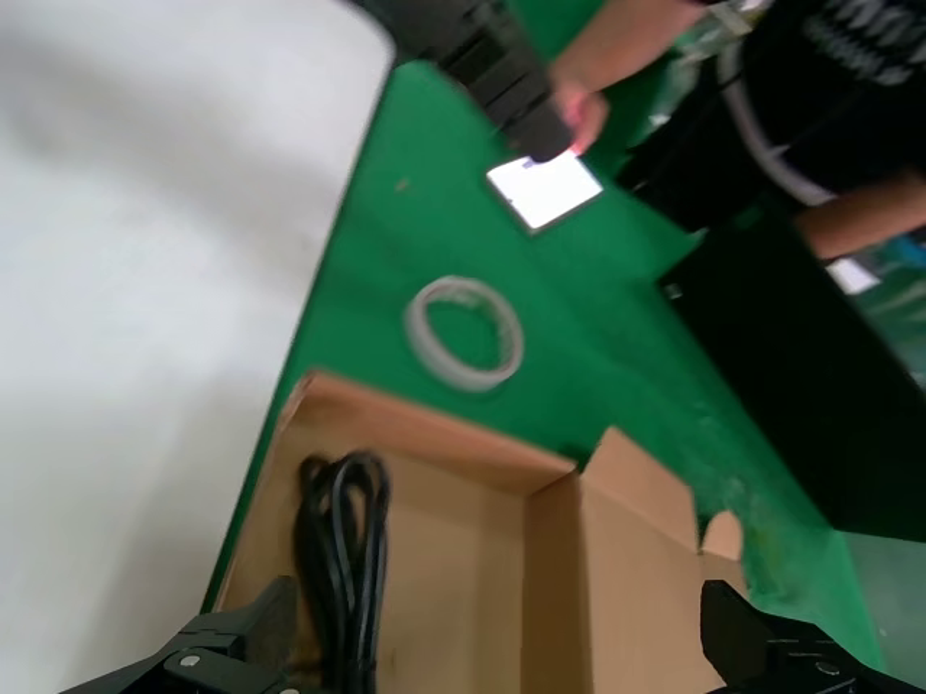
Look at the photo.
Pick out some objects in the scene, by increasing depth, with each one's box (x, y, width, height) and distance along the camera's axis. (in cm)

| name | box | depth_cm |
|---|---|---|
| black coiled cable | [294, 453, 97, 241] | 29.1 |
| cardboard box | [220, 373, 522, 321] | 35.5 |
| white tape roll | [405, 276, 119, 116] | 39.2 |
| black box | [658, 211, 268, 330] | 50.5 |

